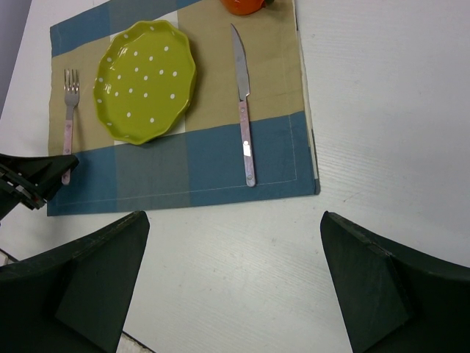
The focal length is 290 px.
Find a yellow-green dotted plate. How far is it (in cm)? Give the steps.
Position in the image: (145, 77)
Endpoints: (130, 143), (159, 20)
Span in the image = sqrt((159 - 130)**2 + (143 - 20)**2) = 126 px
Actual span ~ 19.1 cm
Distance from the camera = focal length * actual span / span in the image = 290 * 19.1 / 126 = 44.0 cm
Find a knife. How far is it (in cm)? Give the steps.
Position in the image: (239, 51)
Endpoints: (238, 33), (252, 186)
Span in the image = sqrt((252 - 238)**2 + (186 - 33)**2) = 154 px
Actual span ~ 21.5 cm
Distance from the camera = focal length * actual span / span in the image = 290 * 21.5 / 154 = 40.5 cm
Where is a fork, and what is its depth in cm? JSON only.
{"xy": [70, 75], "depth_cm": 52.9}
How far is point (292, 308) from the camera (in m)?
0.346
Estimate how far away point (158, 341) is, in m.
0.413
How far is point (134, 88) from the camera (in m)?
0.461
